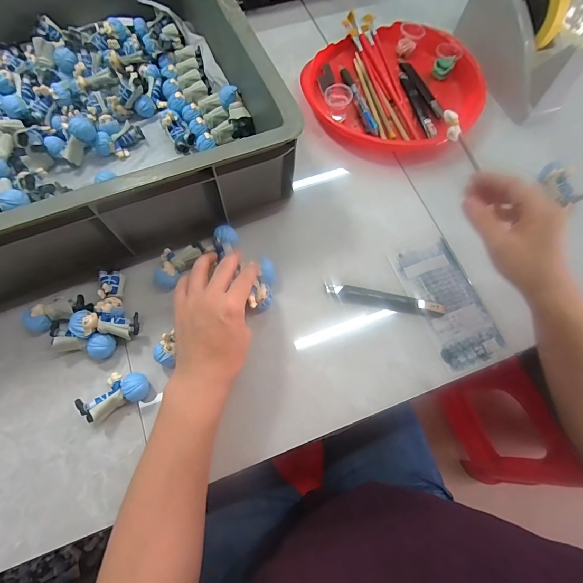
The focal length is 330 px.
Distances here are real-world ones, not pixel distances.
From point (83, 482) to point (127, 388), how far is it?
9.5 cm

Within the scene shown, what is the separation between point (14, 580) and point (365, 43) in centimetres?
128.4

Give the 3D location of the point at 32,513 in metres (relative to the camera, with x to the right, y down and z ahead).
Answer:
(-0.239, 0.204, 0.308)

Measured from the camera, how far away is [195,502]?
264 millimetres

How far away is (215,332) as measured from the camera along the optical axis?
28.4 centimetres

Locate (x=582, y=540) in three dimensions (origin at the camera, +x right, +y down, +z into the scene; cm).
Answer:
(52.6, 45.0, 60.4)

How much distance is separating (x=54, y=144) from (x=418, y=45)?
0.54 metres

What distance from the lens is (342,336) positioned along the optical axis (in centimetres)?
37.2

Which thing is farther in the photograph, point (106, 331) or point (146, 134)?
point (146, 134)

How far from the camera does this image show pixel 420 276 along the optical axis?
15.96 inches

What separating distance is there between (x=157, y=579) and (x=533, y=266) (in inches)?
14.92

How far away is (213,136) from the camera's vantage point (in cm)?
43.8

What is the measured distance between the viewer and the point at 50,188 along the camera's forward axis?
39.1 centimetres

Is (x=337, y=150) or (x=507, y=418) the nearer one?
(x=337, y=150)

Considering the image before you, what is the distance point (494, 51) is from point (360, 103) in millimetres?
236

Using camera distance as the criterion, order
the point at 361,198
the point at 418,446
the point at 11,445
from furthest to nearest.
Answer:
1. the point at 418,446
2. the point at 361,198
3. the point at 11,445

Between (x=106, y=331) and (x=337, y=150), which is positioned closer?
(x=106, y=331)

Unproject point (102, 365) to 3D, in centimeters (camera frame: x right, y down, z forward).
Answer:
(-19.9, 7.8, 35.2)

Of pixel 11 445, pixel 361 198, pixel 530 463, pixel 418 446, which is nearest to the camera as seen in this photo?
pixel 11 445

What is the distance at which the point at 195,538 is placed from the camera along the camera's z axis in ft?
0.87

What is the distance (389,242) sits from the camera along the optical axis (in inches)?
16.68

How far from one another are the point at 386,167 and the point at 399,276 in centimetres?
16.6

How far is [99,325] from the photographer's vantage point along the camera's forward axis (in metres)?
0.34
